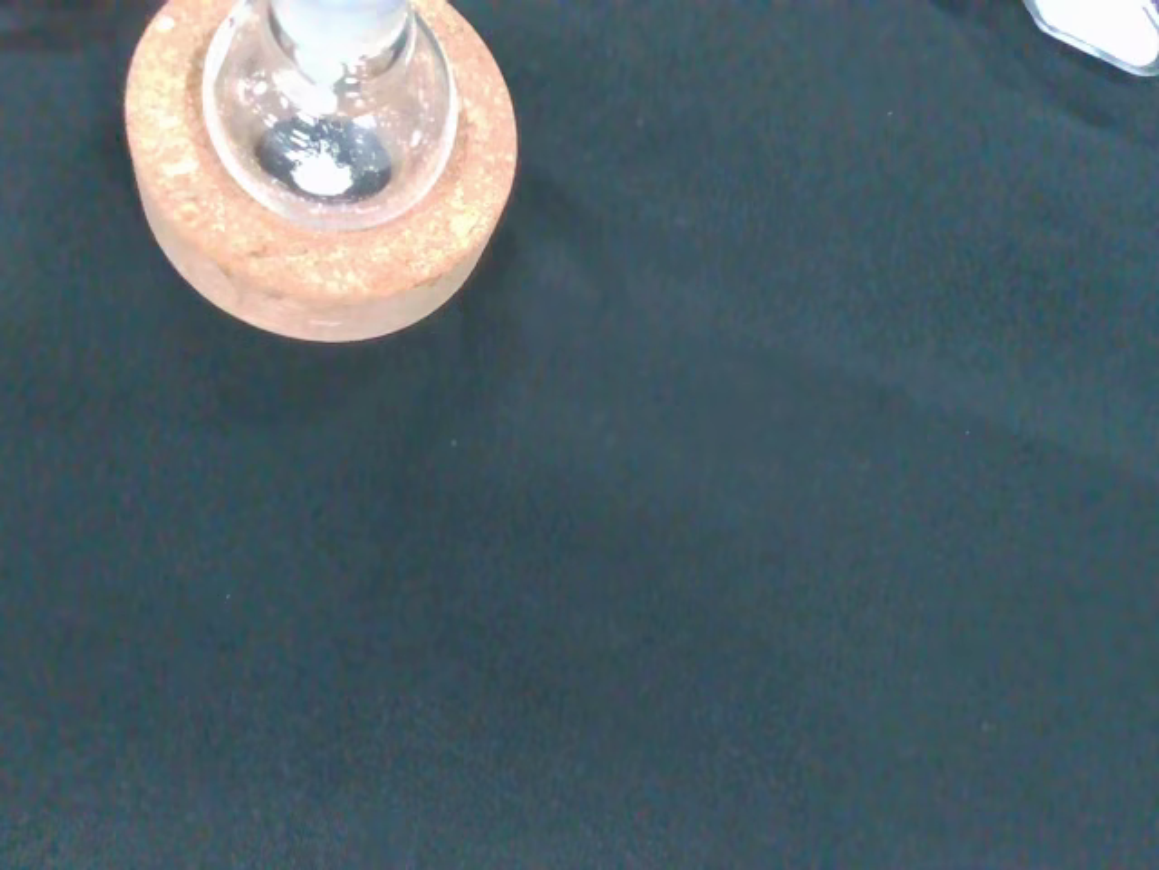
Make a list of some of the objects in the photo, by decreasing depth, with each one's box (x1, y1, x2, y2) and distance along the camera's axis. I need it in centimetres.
round cork stand: [125, 0, 516, 343]; 21.8 cm
clear glass flask: [203, 0, 458, 230]; 20.9 cm

